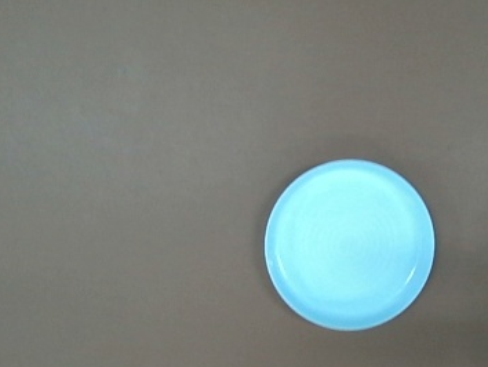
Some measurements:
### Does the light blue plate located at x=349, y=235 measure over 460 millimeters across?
No.

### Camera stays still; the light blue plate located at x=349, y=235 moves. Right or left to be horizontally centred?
left

